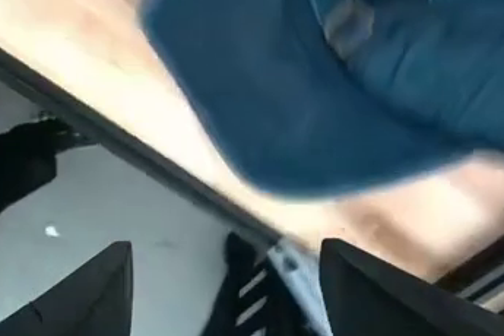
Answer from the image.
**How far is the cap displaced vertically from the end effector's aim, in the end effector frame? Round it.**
up: 4cm

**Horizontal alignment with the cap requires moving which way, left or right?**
right

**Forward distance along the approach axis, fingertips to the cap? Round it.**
16cm

